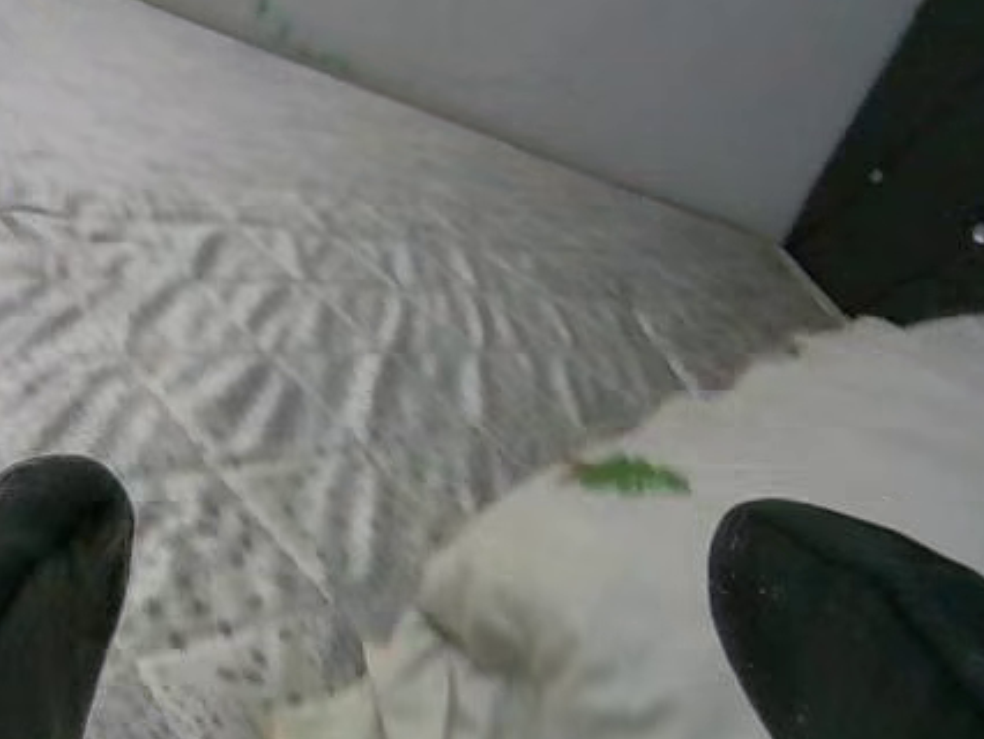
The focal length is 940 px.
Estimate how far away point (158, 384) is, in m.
0.513
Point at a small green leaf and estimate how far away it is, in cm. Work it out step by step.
Position in the image: (629, 474)
Opposite edges: (569, 473), (680, 473)
Size in the image = 680 - 569 = 111 px
Physical size ≈ 4.1 cm
Distance = focal length * physical size / size in the image = 940 * 4.1 / 111 = 34.7 cm
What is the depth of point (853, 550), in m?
0.083
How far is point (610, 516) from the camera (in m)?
0.333
